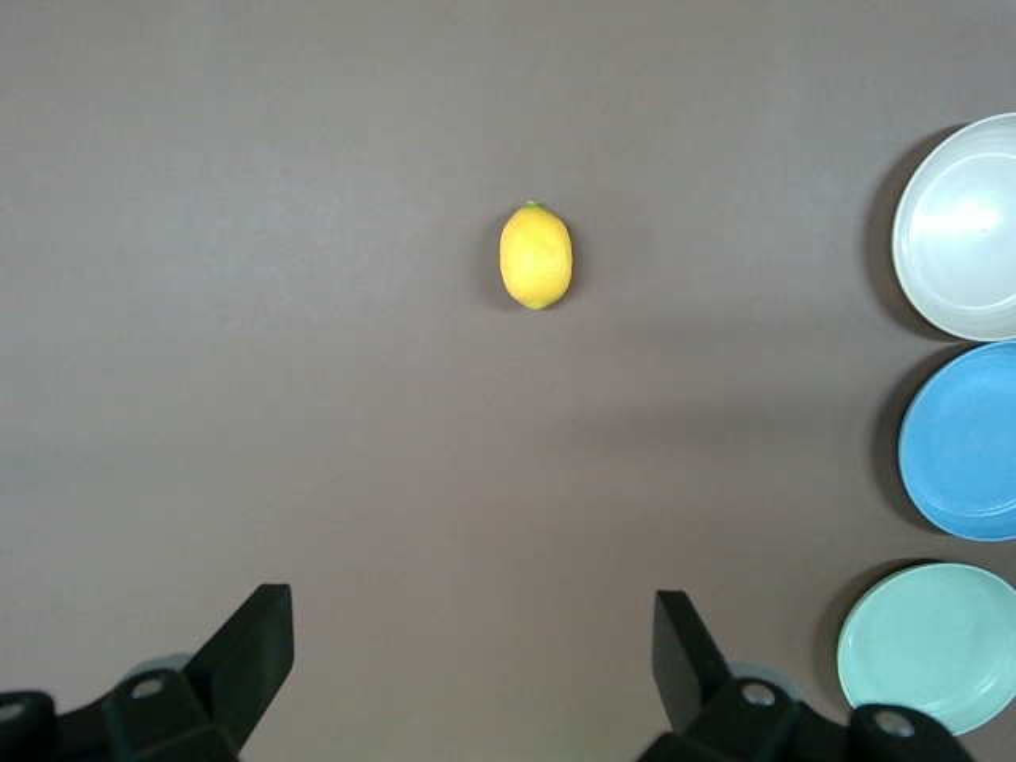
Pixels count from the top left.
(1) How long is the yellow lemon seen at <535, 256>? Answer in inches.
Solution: 3.6 in.
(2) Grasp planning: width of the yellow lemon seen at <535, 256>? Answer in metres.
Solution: 0.064 m.
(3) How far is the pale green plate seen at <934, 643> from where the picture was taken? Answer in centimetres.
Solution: 63.6 cm.
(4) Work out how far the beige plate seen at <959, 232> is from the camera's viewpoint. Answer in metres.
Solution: 0.561 m.
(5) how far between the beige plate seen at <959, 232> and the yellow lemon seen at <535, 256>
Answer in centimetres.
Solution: 39.6 cm.
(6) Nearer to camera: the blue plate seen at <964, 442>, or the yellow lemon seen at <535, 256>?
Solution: The yellow lemon.
